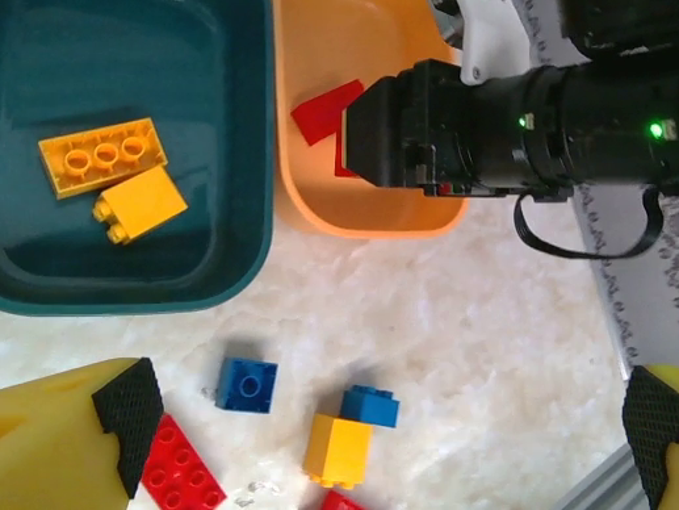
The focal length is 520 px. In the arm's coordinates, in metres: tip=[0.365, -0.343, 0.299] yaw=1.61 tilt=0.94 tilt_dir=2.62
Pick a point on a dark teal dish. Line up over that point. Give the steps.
Dark teal dish: pixel (117, 13)
Where the gripper would land: (122, 364)
Offset right in the picture: about -0.037 m
Offset up in the picture: about 0.233 m
Picture right, in the arm's axes = (cos(yaw), sin(yaw)) = (cos(1.61), sin(1.61)) = (-0.039, 0.999)
Picture up, in the arm's axes = (-sin(yaw), cos(yaw)) = (-0.999, -0.039)
Move = offset right * picture right + offset up * picture up = -0.037 * (-0.039, 0.999) + 0.233 * (-0.999, -0.039) = (-0.231, -0.046) m
Target = tip + move = (0.365, -0.343) + (-0.231, -0.046) = (0.134, -0.389) m
Distance to move = sqrt((-0.231)^2 + (-0.046)^2) = 0.236 m
Lined up before the move (within 0.02 m)? 0.236 >= 0.02, so no
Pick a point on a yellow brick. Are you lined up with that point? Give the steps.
Yellow brick: pixel (336, 454)
Where the gripper would land: (122, 364)
Offset right in the picture: about 0.134 m
Offset up in the picture: about -0.057 m
Picture right, in the arm's axes = (cos(yaw), sin(yaw)) = (cos(1.61), sin(1.61)) = (-0.039, 0.999)
Picture up, in the arm's axes = (-sin(yaw), cos(yaw)) = (-0.999, -0.039)
Move = offset right * picture right + offset up * picture up = 0.134 * (-0.039, 0.999) + (-0.057) * (-0.999, -0.039) = (0.052, 0.136) m
Target = tip + move = (0.365, -0.343) + (0.052, 0.136) = (0.417, -0.207) m
Distance to move = sqrt(0.052^2 + 0.136^2) = 0.146 m
Lined up (within 0.02 m)? 0.146 >= 0.02, so no
